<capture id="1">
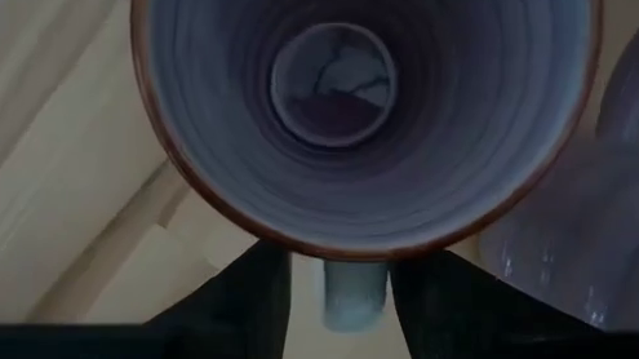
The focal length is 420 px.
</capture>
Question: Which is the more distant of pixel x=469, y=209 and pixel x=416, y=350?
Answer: Pixel x=416, y=350

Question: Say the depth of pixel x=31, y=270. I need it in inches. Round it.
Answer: 7 inches

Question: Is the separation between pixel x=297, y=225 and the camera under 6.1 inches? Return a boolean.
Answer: True

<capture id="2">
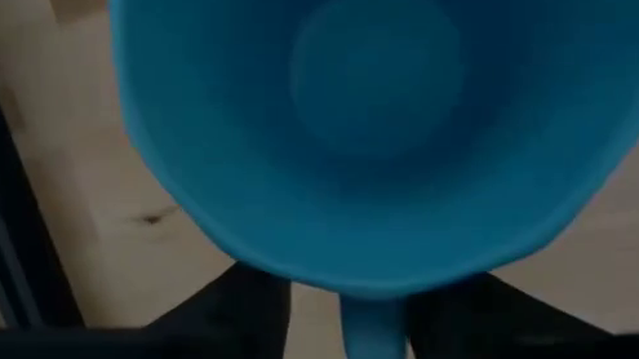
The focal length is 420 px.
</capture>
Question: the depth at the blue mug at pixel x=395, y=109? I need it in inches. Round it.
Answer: 5 inches

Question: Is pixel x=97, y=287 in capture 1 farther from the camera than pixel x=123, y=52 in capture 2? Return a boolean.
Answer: True

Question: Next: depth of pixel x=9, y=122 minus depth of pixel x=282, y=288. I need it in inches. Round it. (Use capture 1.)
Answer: 3 inches

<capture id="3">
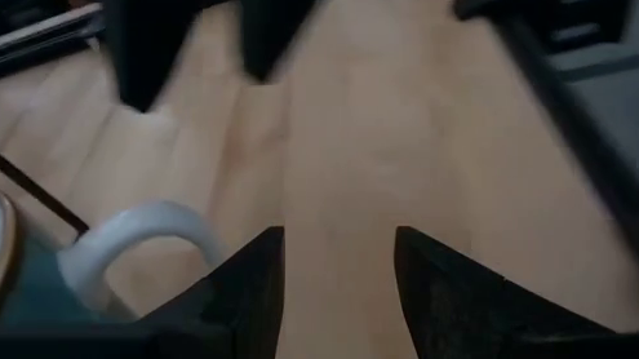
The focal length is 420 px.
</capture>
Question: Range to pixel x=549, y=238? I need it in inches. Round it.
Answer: 7 inches

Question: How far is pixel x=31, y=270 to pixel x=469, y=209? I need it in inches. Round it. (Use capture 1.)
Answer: 8 inches

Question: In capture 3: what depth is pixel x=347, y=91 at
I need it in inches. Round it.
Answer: 12 inches

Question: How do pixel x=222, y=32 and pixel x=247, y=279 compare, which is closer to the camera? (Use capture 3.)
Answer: Pixel x=247, y=279

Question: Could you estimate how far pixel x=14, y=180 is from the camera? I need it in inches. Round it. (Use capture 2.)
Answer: 7 inches

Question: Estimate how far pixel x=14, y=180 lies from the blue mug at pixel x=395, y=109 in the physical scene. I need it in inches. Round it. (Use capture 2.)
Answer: 7 inches

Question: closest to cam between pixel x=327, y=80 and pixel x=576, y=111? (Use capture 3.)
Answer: Pixel x=576, y=111

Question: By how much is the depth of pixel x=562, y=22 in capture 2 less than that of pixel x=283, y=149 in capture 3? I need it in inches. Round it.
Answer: 8 inches

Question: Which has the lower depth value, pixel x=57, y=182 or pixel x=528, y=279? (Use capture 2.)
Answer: Pixel x=528, y=279

